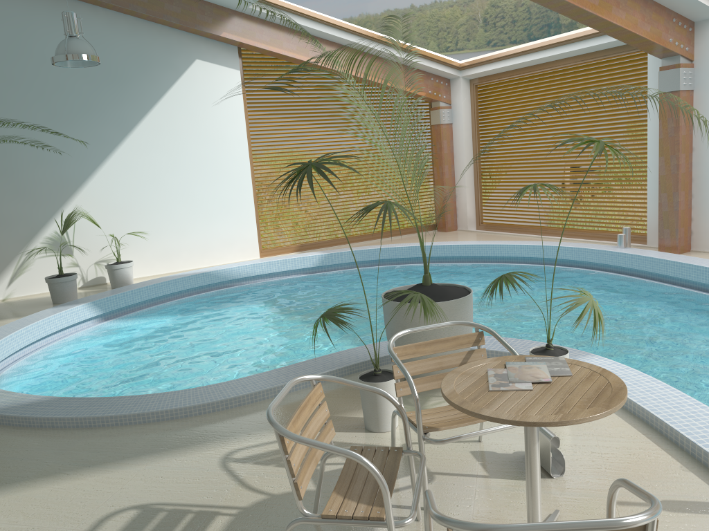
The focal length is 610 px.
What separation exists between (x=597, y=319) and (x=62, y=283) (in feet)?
23.7

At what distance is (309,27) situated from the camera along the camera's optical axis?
1030 centimetres

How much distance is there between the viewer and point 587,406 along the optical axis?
2178 mm

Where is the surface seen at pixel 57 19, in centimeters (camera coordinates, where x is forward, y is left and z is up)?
(896, 434, 359)

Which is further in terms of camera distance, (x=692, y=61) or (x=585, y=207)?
(x=585, y=207)

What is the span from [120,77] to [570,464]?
8.80 meters

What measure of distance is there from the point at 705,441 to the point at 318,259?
25.7 ft

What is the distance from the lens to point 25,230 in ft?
29.6

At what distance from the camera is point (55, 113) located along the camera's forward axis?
9072 mm

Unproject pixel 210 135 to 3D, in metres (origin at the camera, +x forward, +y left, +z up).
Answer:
(10.29, 2.41, 2.19)

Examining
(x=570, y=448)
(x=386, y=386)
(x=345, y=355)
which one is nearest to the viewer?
(x=570, y=448)

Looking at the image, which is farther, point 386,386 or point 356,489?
point 386,386

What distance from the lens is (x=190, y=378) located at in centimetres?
574

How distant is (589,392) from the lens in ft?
7.53

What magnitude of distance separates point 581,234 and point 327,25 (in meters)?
5.59

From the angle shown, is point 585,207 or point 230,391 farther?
point 585,207

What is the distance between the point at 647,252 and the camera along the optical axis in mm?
8331

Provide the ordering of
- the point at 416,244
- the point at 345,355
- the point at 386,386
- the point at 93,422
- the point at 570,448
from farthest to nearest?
the point at 416,244
the point at 345,355
the point at 93,422
the point at 386,386
the point at 570,448

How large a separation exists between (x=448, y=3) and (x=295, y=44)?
7.90 metres

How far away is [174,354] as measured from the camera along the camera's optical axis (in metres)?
6.55

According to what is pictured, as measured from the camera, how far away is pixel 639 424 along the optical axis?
357cm

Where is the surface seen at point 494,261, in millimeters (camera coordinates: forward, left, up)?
(10292, -2339, 75)

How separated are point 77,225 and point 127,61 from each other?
8.69 ft
